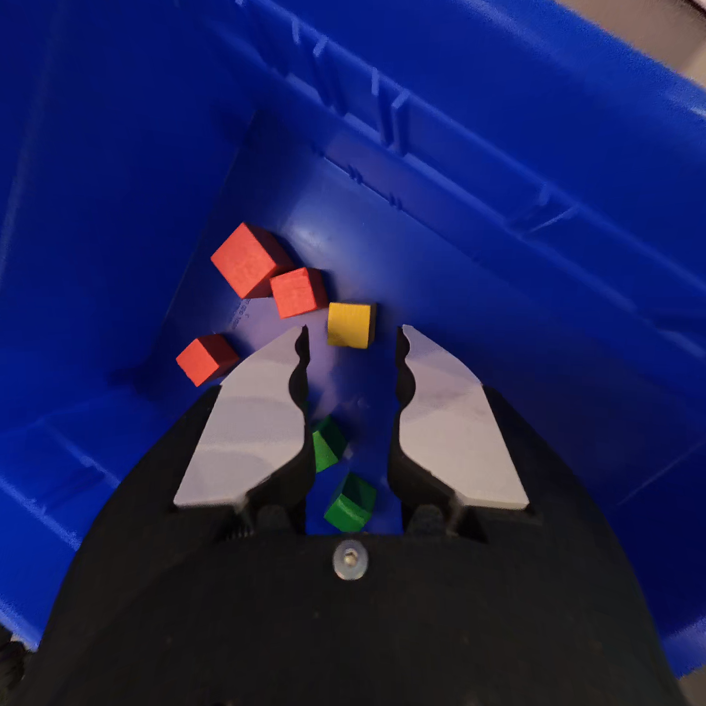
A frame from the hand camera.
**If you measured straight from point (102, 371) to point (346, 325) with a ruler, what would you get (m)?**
About 0.147 m.

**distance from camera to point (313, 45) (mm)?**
About 72 mm.

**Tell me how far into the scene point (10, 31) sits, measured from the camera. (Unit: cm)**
About 7.6 cm.

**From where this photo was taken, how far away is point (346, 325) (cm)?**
About 13.8 cm.

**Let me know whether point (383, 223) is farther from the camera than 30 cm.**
No.

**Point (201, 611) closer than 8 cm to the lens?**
Yes.

